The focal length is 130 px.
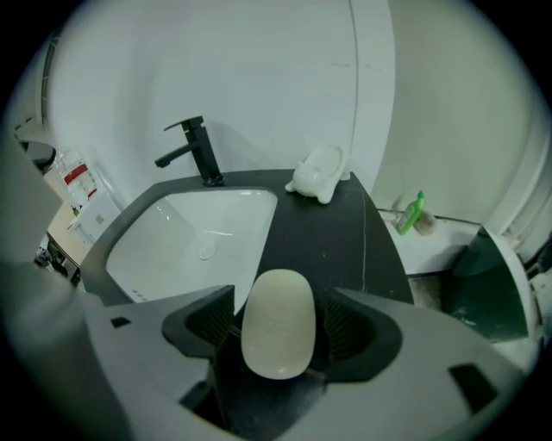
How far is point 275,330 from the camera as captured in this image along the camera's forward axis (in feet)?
0.231

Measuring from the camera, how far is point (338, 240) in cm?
16.2

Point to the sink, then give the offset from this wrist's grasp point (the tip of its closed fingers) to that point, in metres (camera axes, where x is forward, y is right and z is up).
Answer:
(197, 238), offset (0.253, -0.234, -0.001)

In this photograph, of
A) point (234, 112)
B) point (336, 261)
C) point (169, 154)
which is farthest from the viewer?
point (234, 112)

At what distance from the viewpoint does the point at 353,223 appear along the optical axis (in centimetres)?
17.8

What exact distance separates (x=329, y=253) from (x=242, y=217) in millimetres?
231

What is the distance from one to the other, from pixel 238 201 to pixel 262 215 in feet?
0.236

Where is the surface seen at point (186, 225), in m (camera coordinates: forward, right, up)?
(0.367, -0.288, -0.015)

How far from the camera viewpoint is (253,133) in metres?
0.294

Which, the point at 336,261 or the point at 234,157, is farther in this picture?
the point at 234,157

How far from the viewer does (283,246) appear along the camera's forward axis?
165 mm

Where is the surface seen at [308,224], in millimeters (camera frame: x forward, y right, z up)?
(188, 46, -6)

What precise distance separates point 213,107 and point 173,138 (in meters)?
0.186

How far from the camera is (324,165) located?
0.226 meters

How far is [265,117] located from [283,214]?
0.809 feet

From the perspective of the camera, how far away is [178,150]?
225mm

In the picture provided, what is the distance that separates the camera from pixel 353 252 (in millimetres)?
146

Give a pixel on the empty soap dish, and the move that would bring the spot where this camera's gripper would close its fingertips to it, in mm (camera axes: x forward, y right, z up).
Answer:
(317, 171), offset (98, 75, 135)

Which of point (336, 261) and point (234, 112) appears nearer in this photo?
point (336, 261)
